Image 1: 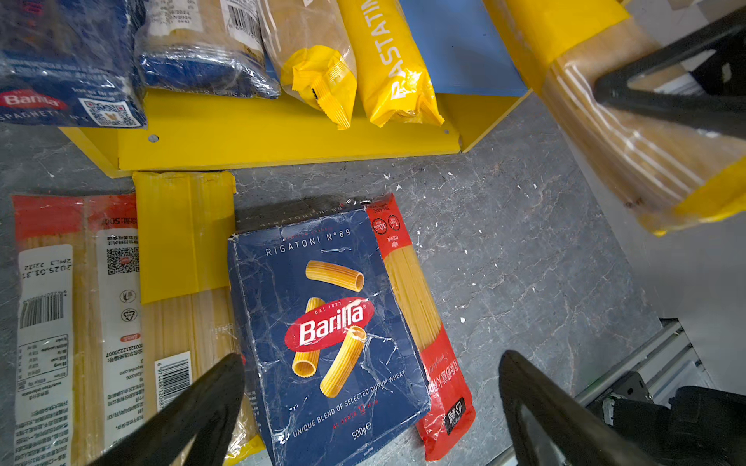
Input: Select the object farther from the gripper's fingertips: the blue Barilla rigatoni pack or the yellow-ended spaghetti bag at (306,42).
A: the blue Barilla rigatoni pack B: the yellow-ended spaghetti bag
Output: B
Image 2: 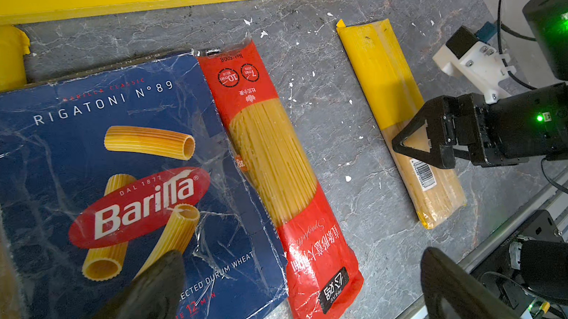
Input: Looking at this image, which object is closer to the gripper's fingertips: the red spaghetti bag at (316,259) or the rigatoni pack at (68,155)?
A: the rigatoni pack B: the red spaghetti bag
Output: B
